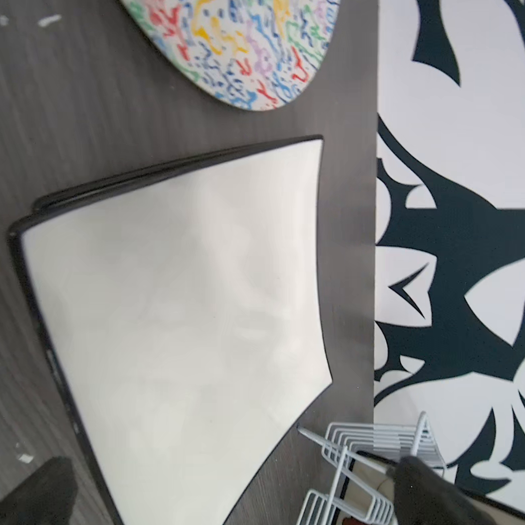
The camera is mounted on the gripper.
Q1. how far do the fingers have to go forward to get to the round squiggle plate seen at (249,48)
I need it in m. Just the number.
A1. 0.195

Q2. For the fingers to point straight at the round squiggle plate seen at (249,48), how much horizontal and vertical travel is needed? I need it in m. Just the number. Use signs: + is right and up.
A2. [0.016, 0.119]

